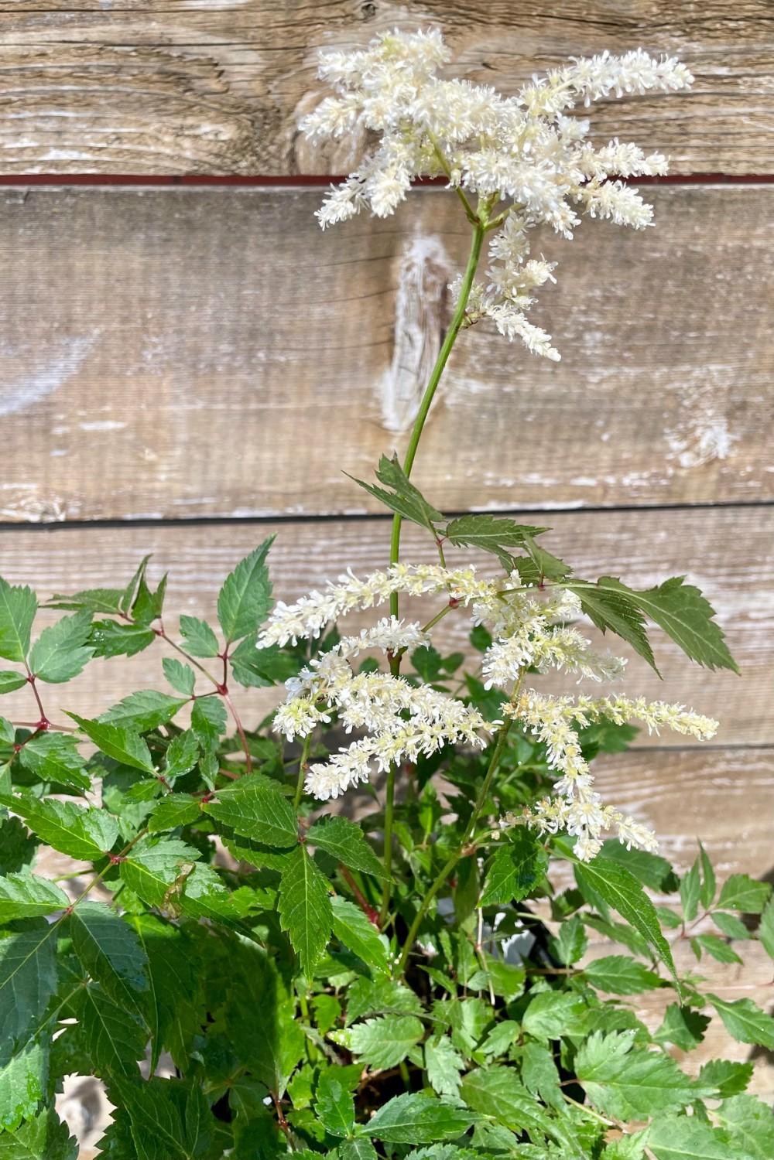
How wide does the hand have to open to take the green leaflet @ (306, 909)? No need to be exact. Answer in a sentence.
In reality, the green leaflet @ (306, 909) is 2 centimeters wide.

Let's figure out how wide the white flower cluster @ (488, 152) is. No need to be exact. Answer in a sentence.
From the image, the width of the white flower cluster @ (488, 152) is estimated at 14 centimeters.

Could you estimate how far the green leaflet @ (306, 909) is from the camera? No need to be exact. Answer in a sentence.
From the viewpoint of this photo, the green leaflet @ (306, 909) is 57 centimeters away.

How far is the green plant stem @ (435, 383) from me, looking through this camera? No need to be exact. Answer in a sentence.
The green plant stem @ (435, 383) appears at a camera distance of 58 centimeters.

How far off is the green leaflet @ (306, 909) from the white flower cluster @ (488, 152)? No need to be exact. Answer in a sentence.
The real-world distance between the white flower cluster @ (488, 152) and the green leaflet @ (306, 909) is approximately 32 centimeters.

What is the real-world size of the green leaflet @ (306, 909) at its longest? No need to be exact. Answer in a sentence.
The length of the green leaflet @ (306, 909) is about 5 centimeters.

